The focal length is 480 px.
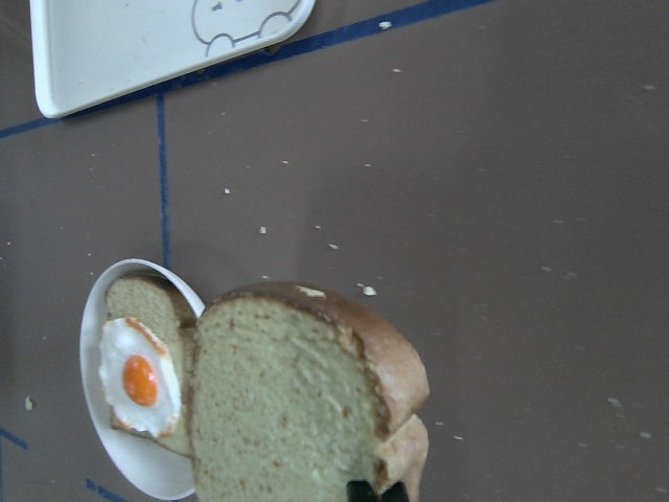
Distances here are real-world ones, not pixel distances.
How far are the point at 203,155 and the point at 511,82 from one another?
0.241 metres

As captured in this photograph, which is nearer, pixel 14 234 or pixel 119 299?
pixel 119 299

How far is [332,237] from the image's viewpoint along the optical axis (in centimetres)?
31.7

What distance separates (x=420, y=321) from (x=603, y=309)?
96mm

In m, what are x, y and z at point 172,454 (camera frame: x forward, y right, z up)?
(0.408, -0.137, -0.173)

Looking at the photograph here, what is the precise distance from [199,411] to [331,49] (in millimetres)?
236

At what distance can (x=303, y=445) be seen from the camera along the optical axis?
0.143 m

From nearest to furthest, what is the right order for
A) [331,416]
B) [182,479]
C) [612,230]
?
1. [331,416]
2. [612,230]
3. [182,479]

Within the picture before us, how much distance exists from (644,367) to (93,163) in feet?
1.592

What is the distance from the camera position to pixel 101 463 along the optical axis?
1.662ft

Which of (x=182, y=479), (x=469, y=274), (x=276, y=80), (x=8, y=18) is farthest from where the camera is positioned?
(x=8, y=18)

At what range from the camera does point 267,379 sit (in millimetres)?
150

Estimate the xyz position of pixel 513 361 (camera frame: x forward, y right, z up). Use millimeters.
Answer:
(253, 93, -59)

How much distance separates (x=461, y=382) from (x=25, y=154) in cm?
56.4

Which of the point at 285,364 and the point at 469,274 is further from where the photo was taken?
the point at 469,274

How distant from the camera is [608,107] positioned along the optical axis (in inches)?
8.73

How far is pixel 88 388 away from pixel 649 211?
46.6 centimetres

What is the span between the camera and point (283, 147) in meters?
0.337

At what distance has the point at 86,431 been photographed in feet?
1.715

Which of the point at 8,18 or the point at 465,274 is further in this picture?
the point at 8,18

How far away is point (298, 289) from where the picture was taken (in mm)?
152

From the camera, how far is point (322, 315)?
142 millimetres

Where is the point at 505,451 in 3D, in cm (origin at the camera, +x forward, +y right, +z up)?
(25.8, 9.1, -10.8)
